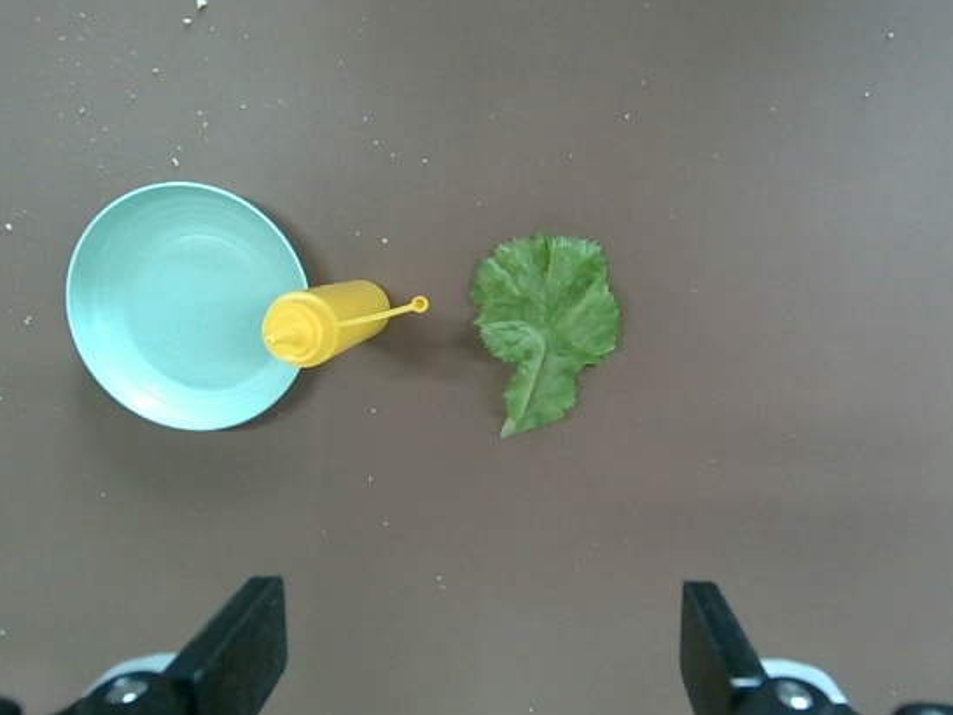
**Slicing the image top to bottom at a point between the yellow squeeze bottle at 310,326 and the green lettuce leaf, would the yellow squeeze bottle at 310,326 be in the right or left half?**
left

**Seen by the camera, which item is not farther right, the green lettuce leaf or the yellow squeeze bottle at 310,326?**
the yellow squeeze bottle

